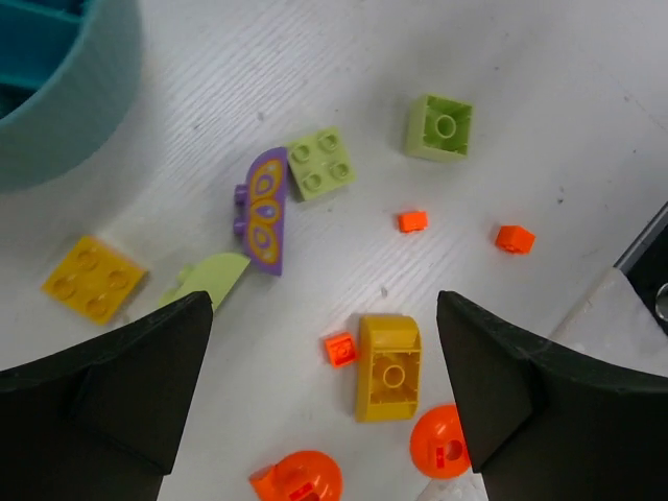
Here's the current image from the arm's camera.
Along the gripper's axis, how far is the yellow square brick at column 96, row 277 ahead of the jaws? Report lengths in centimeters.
3.0
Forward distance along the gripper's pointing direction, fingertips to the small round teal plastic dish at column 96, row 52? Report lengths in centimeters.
4.9
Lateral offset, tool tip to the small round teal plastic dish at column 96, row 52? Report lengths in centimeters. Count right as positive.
-7.0
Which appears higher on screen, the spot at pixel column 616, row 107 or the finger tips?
the spot at pixel column 616, row 107
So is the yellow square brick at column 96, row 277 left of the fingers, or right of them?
left
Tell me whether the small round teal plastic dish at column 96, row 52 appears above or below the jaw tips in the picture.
above
